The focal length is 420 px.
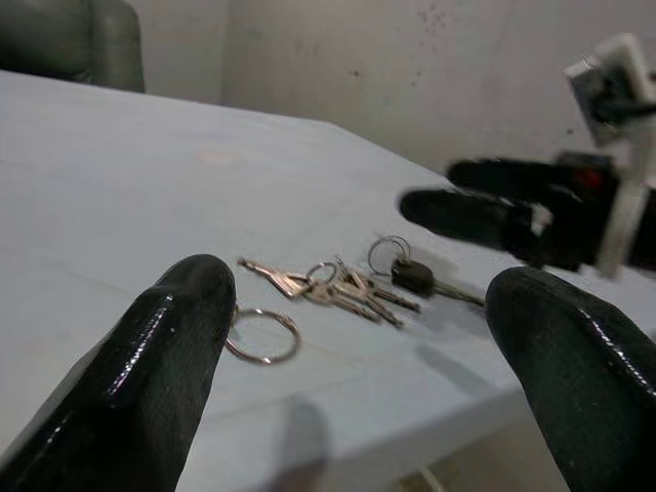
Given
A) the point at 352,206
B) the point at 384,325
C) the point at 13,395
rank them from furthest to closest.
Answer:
the point at 352,206 > the point at 384,325 > the point at 13,395

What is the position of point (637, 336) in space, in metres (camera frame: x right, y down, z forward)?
(0.049, 0.015, 0.066)

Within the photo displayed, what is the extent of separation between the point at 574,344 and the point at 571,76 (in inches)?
7.41

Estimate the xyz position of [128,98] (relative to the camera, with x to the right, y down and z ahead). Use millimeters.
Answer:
(-331, -235, 658)

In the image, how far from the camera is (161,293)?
73 millimetres

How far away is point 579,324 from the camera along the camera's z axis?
7.1cm

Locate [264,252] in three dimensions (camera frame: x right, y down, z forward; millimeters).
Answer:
(-51, 6, 306)

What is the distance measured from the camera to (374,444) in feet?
0.60

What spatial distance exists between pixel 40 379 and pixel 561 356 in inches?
7.39

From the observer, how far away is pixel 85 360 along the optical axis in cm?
6.3

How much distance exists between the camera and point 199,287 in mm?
81

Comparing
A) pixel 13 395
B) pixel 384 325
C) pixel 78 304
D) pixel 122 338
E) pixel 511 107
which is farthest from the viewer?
pixel 511 107

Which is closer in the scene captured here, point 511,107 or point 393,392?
point 393,392

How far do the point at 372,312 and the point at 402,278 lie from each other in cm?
5.0

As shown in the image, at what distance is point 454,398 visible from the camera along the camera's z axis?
8.73 inches

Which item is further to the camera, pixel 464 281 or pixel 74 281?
pixel 464 281

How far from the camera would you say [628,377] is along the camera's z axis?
6.1 cm

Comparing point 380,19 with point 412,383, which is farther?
point 380,19

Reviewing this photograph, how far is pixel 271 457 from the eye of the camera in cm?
16.4

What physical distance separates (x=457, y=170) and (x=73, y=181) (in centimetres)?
30.4

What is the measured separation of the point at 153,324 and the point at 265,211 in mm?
318

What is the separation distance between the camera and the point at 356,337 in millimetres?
245

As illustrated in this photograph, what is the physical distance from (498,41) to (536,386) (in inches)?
34.70
